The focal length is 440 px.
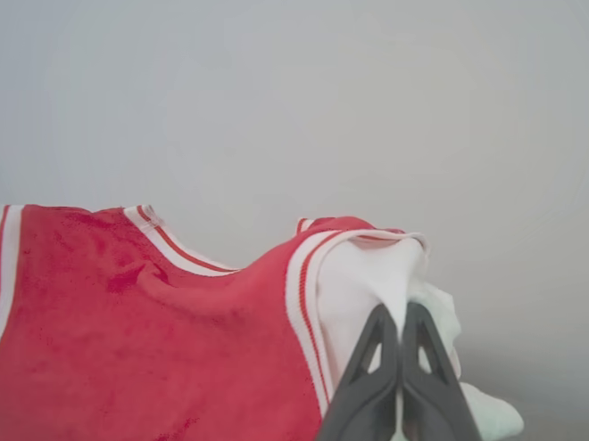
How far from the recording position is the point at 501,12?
1.118 feet

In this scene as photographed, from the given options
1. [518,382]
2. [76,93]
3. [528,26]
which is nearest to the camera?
[528,26]

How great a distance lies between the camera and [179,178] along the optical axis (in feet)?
2.08

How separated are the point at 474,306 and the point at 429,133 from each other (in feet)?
0.75

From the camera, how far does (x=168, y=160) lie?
62.3cm

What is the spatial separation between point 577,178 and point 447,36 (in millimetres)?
177

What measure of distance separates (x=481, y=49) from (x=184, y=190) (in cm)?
42.4

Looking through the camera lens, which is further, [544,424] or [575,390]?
[575,390]

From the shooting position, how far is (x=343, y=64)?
1.420 ft

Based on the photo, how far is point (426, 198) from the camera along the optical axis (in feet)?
1.52

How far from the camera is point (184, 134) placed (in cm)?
58.3

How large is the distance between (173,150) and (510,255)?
43.1cm

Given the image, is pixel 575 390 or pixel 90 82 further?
pixel 90 82

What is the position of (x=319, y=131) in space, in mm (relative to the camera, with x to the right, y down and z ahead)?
(28, -95, 485)

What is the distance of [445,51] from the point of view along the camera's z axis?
0.38 metres

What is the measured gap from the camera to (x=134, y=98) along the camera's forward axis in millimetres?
590

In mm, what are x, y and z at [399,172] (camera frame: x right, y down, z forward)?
(111, -51, 463)
